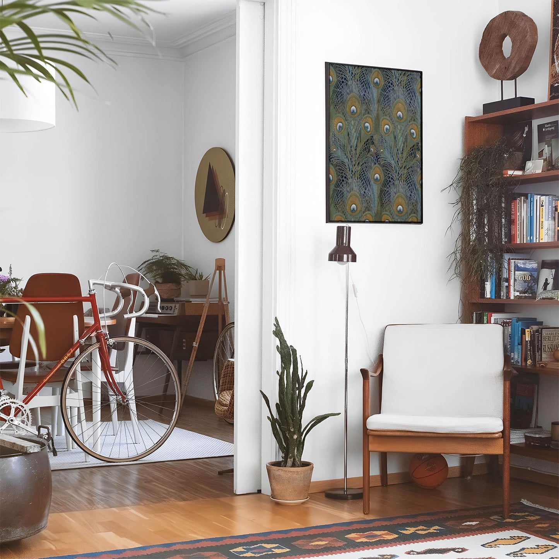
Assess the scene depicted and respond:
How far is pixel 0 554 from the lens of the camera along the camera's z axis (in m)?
2.71

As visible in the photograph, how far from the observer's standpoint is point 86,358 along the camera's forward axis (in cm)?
447

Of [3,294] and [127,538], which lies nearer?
[127,538]

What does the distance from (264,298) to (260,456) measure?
77cm

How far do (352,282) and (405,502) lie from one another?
1.08 m

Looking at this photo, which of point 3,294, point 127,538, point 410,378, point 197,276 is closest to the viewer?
point 127,538

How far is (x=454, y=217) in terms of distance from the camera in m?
4.11

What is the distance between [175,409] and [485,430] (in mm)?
1880

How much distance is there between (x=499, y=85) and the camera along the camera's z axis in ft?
13.9

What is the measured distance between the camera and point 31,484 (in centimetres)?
274

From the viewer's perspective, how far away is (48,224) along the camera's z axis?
663 cm

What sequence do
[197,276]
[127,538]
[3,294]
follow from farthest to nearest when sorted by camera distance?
[197,276] → [3,294] → [127,538]

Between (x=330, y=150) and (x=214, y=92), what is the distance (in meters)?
3.13

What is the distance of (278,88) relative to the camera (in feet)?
11.9

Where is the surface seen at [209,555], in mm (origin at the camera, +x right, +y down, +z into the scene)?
(-249, 979, 2703)

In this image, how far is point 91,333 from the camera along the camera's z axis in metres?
4.09

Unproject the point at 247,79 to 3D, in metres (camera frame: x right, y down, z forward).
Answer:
(-0.15, -0.97, 3.68)

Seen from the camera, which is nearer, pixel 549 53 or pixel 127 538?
pixel 127 538

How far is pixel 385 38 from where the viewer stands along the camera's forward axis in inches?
154

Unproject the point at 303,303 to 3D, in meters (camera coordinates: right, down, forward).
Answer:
(0.12, 0.12, 3.68)

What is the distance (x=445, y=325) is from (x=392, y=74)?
131 cm

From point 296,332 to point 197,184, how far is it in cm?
346

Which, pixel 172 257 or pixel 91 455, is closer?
pixel 91 455
